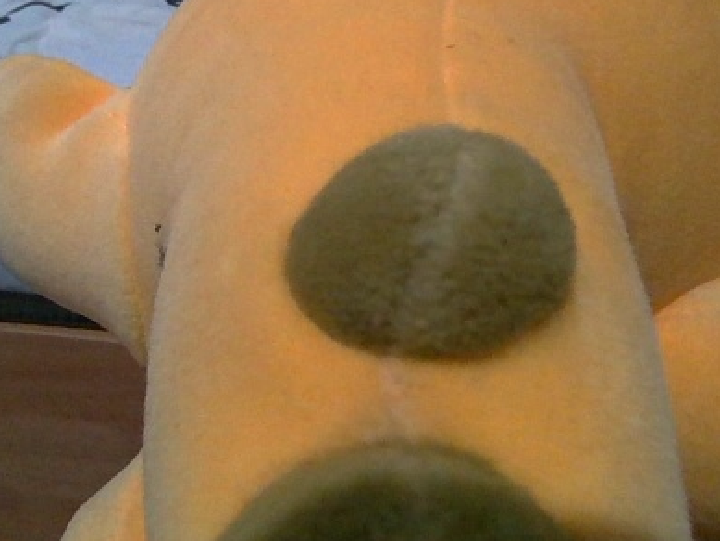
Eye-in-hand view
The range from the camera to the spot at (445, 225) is 71 mm.
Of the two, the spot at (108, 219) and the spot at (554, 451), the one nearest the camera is the spot at (554, 451).
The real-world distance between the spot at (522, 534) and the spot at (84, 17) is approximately 464 mm.
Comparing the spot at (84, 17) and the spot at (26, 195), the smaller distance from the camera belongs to the spot at (26, 195).
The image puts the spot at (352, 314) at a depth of 70 mm.
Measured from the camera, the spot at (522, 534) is 63 mm away.
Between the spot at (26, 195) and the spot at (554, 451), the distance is 105 mm.
